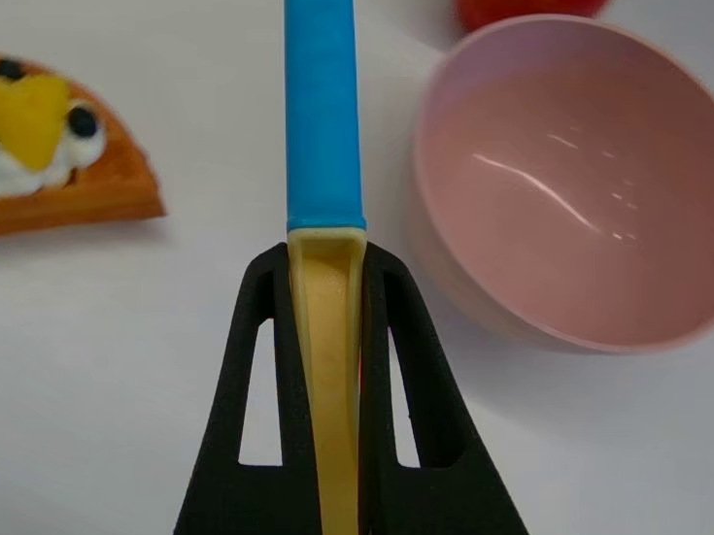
[request] Could you tell me how far apart the spot at pixel 515,53 and the pink bowl at 590,185 really are, in cm? Tell me briefly.
[reply] I get 8.8 cm.
[request] Find the distance between the spot at pixel 463,384 and the spot at pixel 55,160. (Unit: cm) Tell me briefly.
[reply] Best guess: 23.8 cm.
[request] Length of the straight line joining the spot at pixel 607,314 and the spot at pixel 683,317, in cm? Tell me briefly.
[reply] The distance is about 3.7 cm.
[request] The spot at pixel 529,485 to the spot at pixel 562,364, how far, in cm? Tell me briefly.
[reply] Roughly 7.1 cm.
[request] What depth does the camera see the spot at pixel 529,485 at, in cm? Tell me briefly.
[reply] Roughly 33.6 cm.
[request] please estimate depth for the pink bowl at 590,185
(Unit: cm) Tell me briefly.
[reply] I'd estimate 38.3 cm.
